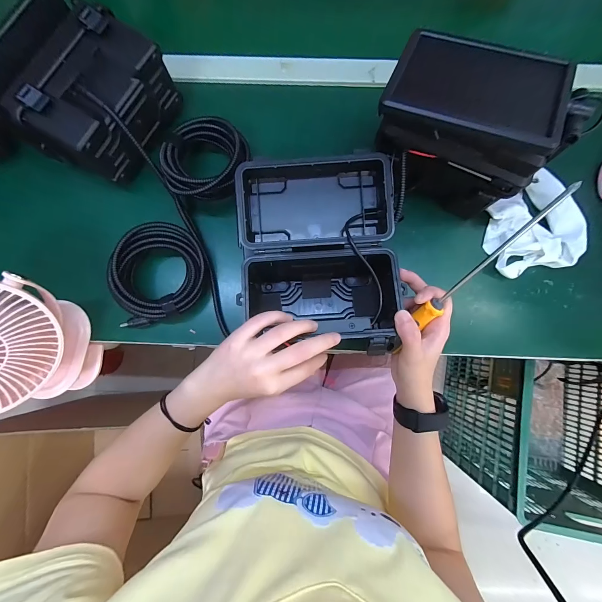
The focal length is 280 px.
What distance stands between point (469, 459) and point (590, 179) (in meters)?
0.784

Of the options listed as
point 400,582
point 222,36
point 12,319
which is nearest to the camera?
point 400,582

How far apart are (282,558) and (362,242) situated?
285 millimetres

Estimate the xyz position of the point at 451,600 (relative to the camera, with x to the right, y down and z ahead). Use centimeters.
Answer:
(10.6, 21.2, 19.9)

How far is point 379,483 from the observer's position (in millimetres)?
411

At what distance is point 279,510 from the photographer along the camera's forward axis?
0.768ft

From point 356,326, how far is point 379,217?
0.465ft

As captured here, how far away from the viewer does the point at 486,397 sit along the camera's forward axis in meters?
0.817

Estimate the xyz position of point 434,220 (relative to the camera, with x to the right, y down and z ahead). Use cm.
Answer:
(19.4, -11.7, 40.9)

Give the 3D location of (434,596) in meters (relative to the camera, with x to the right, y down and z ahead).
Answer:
(0.094, 0.207, 0.197)

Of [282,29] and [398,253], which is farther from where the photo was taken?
[282,29]

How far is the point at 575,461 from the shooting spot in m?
0.896

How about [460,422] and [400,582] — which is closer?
[400,582]

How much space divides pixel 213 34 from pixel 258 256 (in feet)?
2.976

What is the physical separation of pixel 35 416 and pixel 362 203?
1192 mm

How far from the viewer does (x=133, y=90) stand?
1.113 feet

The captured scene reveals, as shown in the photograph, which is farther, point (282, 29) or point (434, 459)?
point (282, 29)

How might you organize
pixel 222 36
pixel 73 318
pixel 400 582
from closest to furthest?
pixel 400 582 → pixel 73 318 → pixel 222 36

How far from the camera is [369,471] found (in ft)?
1.372

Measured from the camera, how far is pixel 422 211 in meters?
0.407

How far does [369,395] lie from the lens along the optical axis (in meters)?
0.523

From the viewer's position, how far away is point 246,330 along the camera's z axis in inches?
10.98

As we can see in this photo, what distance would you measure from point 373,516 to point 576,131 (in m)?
0.397
